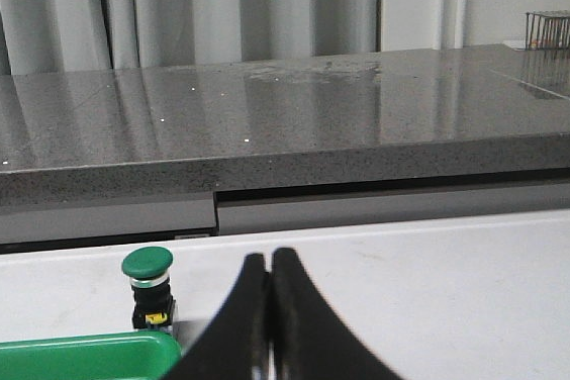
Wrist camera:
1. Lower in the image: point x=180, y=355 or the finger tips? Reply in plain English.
Point x=180, y=355 is lower in the image.
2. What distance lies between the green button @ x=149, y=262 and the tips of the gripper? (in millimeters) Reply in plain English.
Straight-line range from the fingertips to the green button @ x=149, y=262: 284 millimeters.
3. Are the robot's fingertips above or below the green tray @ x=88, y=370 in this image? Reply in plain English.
In the image, the robot's fingertips are above the green tray @ x=88, y=370.
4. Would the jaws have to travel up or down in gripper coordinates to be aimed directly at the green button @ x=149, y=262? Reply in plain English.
For pointing at the green button @ x=149, y=262, the required vertical shift in the gripper's frame is down.
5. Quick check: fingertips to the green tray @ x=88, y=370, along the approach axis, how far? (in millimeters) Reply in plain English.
Projected onto the approach axis, the distance from the fingertips to the green tray @ x=88, y=370 comes to 192 millimeters.
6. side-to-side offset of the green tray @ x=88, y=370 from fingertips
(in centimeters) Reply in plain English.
The left-right offset of the green tray @ x=88, y=370 with respect to the end effector is 14 centimeters left.
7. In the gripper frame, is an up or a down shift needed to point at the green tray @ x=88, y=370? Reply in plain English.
For pointing at the green tray @ x=88, y=370, the required vertical shift in the gripper's own frame is down.
